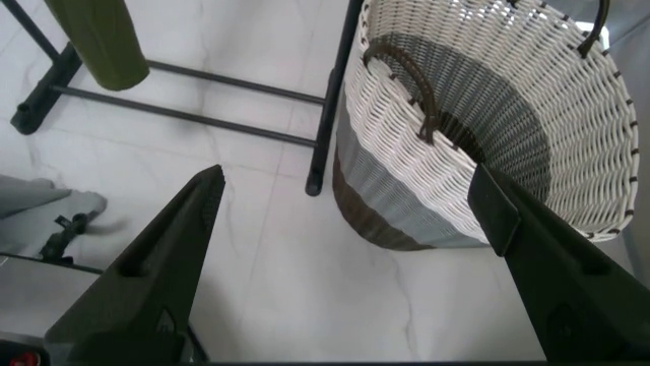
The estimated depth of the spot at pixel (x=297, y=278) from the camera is 74 centimetres.
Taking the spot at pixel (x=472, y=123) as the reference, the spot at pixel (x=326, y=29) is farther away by 33 centimetres.
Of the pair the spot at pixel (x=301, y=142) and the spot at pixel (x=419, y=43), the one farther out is the spot at pixel (x=301, y=142).
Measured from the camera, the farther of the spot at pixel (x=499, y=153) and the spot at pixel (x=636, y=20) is the spot at pixel (x=636, y=20).
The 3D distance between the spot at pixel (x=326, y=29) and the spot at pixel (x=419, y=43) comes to 48 centimetres.
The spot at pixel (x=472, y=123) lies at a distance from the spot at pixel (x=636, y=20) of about 94 centimetres.
